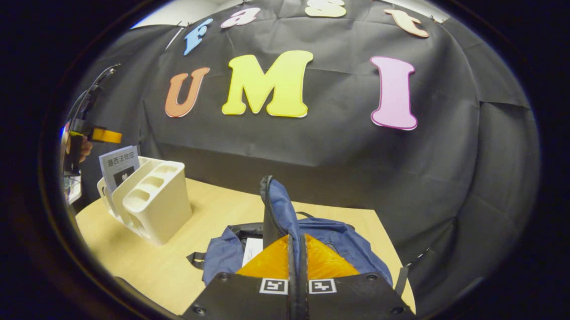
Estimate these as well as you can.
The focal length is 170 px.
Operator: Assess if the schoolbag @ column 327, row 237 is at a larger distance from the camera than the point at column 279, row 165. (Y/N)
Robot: N
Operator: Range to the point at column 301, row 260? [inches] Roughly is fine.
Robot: 4 in
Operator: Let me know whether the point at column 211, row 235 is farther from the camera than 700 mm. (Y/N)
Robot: N
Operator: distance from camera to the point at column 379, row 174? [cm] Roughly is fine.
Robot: 50 cm
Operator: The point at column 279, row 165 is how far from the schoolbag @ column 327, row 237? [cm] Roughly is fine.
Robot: 33 cm
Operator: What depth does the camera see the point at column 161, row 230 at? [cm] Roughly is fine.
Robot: 29 cm
